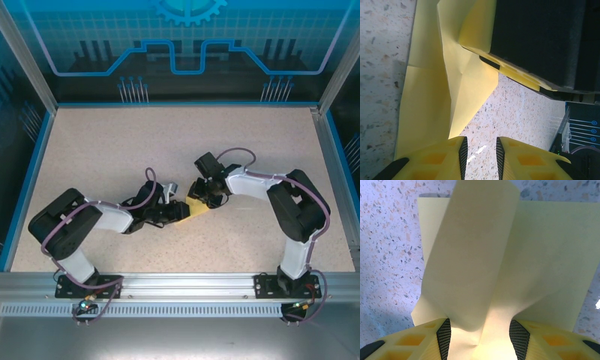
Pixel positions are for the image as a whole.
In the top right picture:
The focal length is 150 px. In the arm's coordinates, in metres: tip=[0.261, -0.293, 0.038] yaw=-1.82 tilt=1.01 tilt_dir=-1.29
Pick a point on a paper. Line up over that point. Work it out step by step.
Paper: at (427, 112)
Going straight down, the gripper lands at: (451, 134)
Error right in the picture ≈ -0.020 m
Error up in the picture ≈ 0.020 m
Picture right, in the arm's axes = (cos(yaw), sin(yaw)) = (cos(-1.82), sin(-1.82)) = (-0.247, -0.969)
Picture up, in the arm's axes = (-sin(yaw), cos(yaw)) = (0.969, -0.247)
Move = error right × picture right + error up × picture up = -0.020 × (-0.247, -0.969) + 0.020 × (0.969, -0.247) = (0.024, 0.014) m
Target = tip + move = (0.261, -0.293) + (0.024, 0.014) = (0.285, -0.279) m
Distance to move = √(0.024² + 0.014²) = 0.028 m
Already lined up (within 0.02 m)? 0.028 ≥ 0.02, so no
